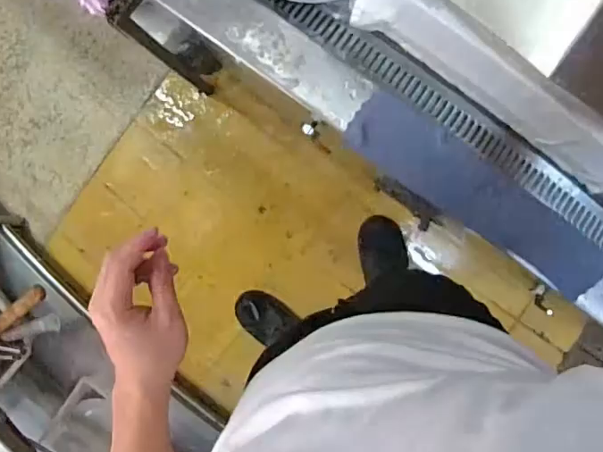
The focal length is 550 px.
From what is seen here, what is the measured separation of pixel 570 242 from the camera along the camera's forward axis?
0.688 meters

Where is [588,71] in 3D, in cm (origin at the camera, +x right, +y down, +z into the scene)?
(30.6, -15.4, 51.1)

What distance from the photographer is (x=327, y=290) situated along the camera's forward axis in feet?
4.800

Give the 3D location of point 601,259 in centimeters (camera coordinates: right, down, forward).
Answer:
(41.5, 6.0, 68.7)

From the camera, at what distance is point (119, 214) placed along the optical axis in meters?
1.528

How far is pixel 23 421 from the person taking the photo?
4.412 feet

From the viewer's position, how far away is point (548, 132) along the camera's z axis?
0.652m

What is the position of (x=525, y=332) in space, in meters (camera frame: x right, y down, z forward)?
(0.616, 0.315, 1.431)

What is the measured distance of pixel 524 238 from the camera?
69.1cm

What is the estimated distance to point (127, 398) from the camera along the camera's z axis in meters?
0.453

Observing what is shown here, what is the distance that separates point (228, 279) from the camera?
150.5 centimetres

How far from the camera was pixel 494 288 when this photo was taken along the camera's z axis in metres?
1.480
